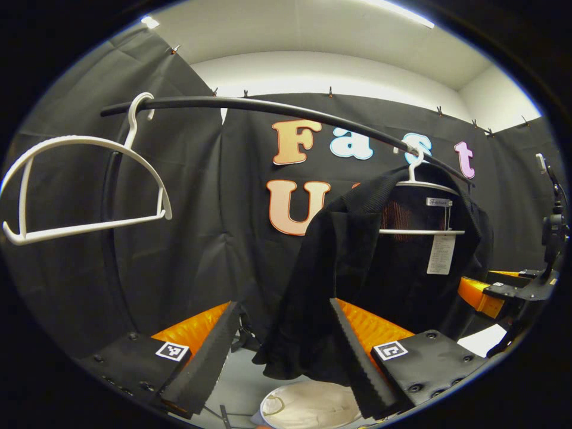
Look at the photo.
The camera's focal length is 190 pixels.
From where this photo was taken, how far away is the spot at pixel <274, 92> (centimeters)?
106.1

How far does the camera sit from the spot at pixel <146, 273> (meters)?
0.515

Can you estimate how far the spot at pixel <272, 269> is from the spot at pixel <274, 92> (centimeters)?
129.2

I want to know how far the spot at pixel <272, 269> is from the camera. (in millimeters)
962

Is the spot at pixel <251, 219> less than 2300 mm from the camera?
yes

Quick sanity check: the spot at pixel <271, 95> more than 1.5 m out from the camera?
no

